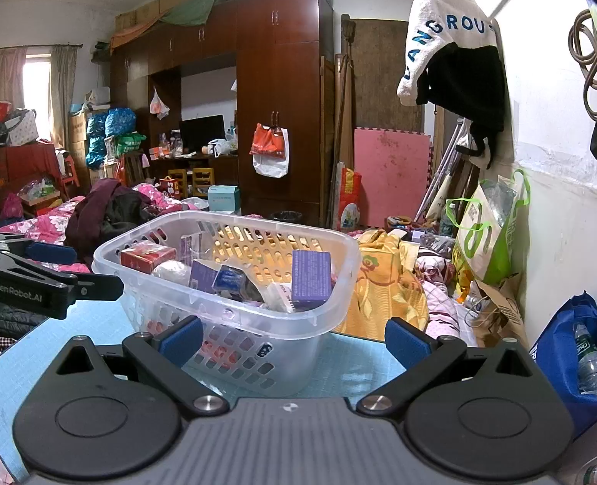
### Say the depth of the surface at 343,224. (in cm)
The surface at 343,224 sits about 263.4 centimeters away.

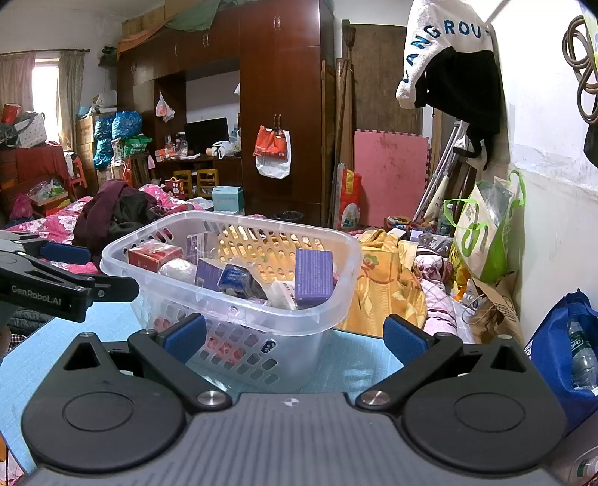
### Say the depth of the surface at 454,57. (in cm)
The surface at 454,57 sits about 81.2 centimeters away.

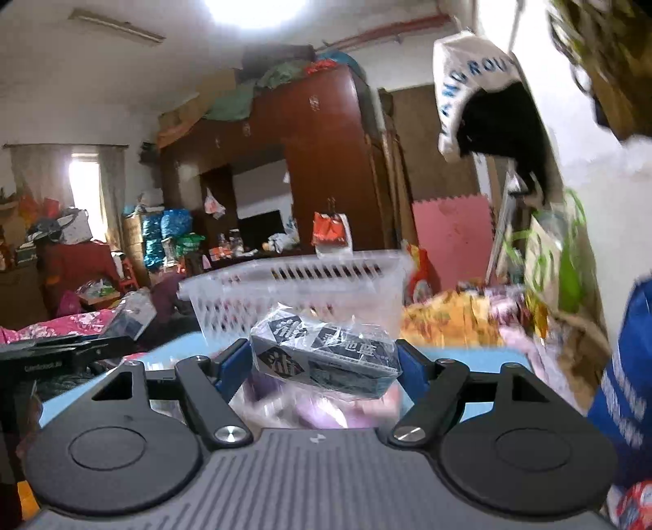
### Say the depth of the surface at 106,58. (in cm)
The surface at 106,58 sits about 205.7 centimeters away.

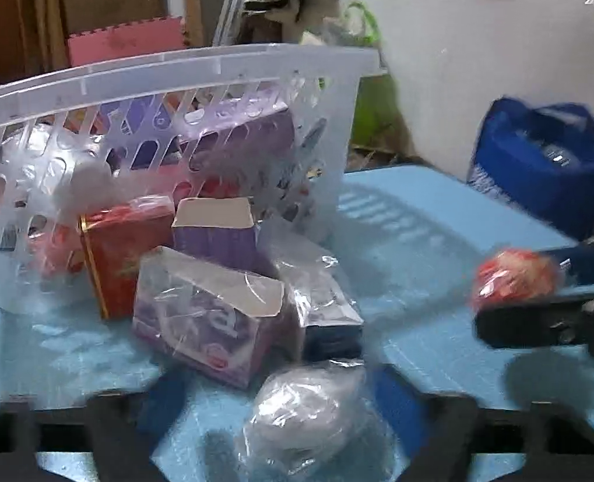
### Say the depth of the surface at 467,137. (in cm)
The surface at 467,137 sits about 88.6 centimeters away.

